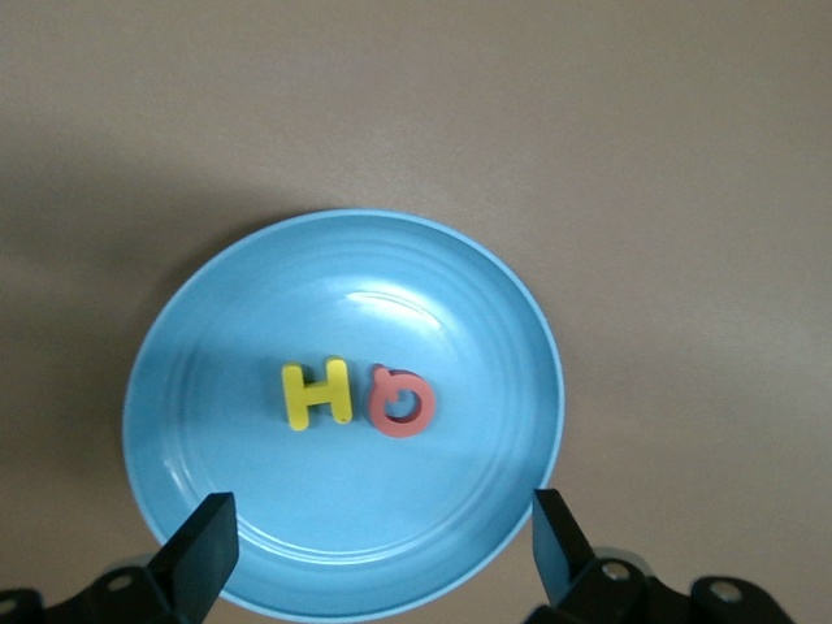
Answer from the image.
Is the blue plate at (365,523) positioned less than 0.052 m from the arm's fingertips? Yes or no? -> no
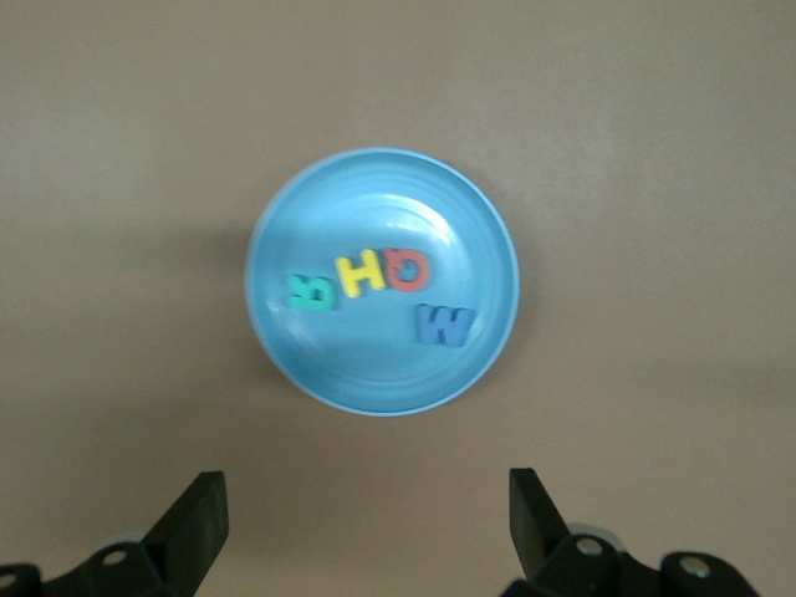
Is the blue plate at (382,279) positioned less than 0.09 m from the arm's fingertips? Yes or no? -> no
